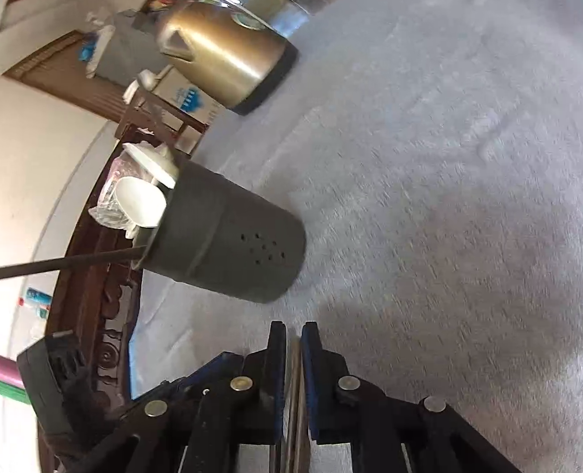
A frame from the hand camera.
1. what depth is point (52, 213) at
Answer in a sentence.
The camera's distance to point (52, 213) comes out to 1262 mm.
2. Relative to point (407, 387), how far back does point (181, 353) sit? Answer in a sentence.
Measured from the camera, point (181, 353) sits behind point (407, 387) by 181 mm.
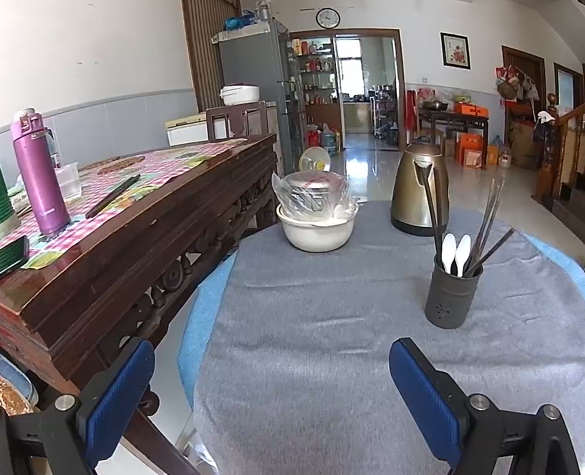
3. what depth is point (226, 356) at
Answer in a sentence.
The camera's distance to point (226, 356) comes out to 396 mm.
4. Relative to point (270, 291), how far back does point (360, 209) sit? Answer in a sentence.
Measured from the camera, point (360, 209) sits behind point (270, 291) by 317 mm.
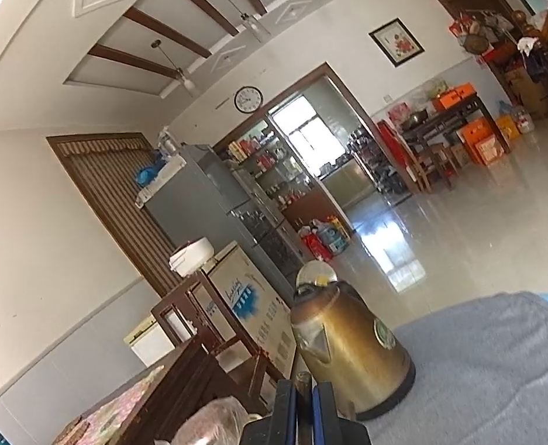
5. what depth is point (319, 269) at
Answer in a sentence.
The camera's distance to point (319, 269) comes out to 2653 mm.
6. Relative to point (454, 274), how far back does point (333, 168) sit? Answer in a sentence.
Measured from the camera, point (333, 168) sits behind point (454, 274) by 2811 mm.
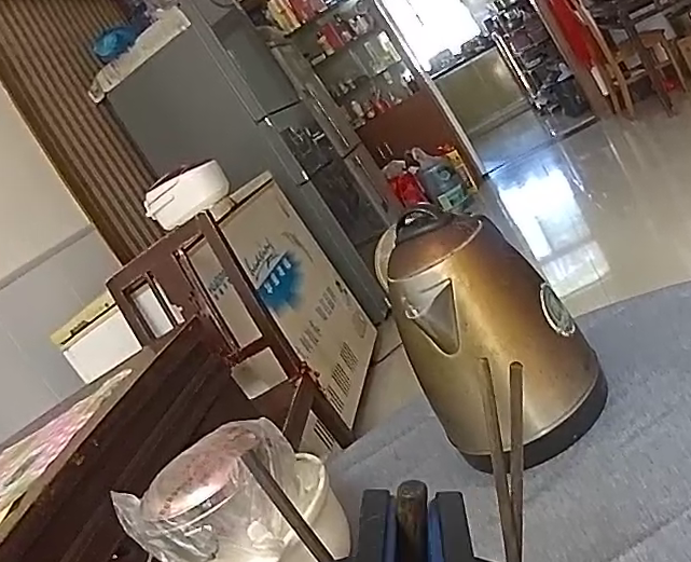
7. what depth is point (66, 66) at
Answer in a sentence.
The camera's distance to point (66, 66) comes out to 2861 mm.
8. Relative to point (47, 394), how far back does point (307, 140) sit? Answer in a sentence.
Measured from the camera, point (307, 140) sits behind point (47, 394) by 1305 mm.
